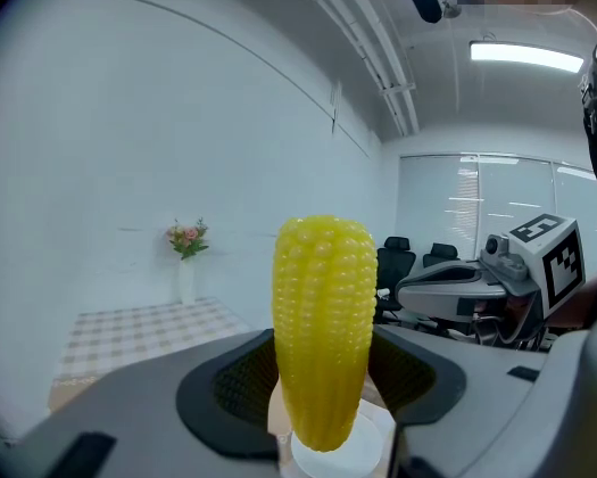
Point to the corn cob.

[321, 328]

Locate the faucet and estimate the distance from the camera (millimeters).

not found

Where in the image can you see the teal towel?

teal towel not found

